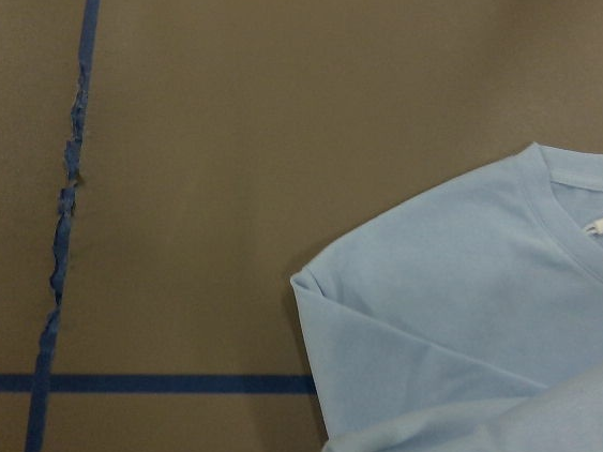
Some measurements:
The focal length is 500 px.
Looking through the camera, the spot at x=31, y=335 is about 0.290 m away.
The camera is separated from the spot at x=289, y=114 by 0.324 m.
From the lens, the spot at x=307, y=304 is about 0.281 m away.
In the real scene, the spot at x=124, y=167 and the spot at x=307, y=304 are separated by 0.146 m, point to point.
Judging by eye, the spot at x=124, y=167 is 0.317 m from the camera.
The actual distance between the spot at x=166, y=297 and the spot at x=31, y=335 is close to 0.080 m.
Looking through the camera, the spot at x=470, y=325 is about 0.283 m away.
